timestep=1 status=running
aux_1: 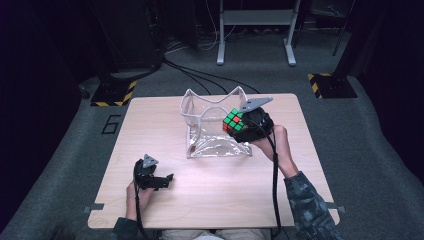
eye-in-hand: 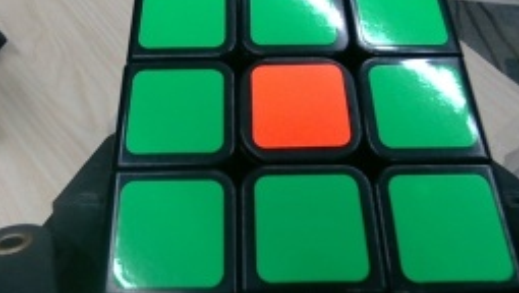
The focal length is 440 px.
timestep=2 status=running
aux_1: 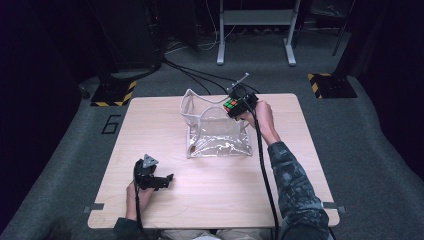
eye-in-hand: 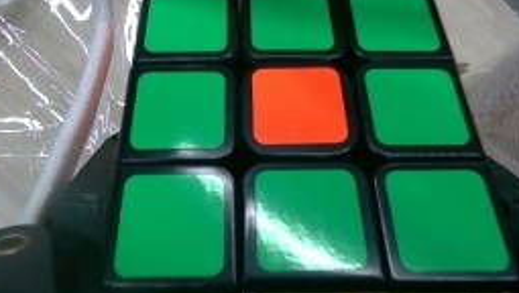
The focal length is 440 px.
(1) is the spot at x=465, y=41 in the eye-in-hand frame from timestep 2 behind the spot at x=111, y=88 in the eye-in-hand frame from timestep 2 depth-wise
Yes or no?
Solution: Yes.
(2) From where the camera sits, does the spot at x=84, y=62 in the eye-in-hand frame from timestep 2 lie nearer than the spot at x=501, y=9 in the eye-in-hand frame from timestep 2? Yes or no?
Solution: Yes.
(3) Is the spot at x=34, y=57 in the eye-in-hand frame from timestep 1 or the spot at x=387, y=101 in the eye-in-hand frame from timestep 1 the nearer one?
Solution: The spot at x=387, y=101 in the eye-in-hand frame from timestep 1.
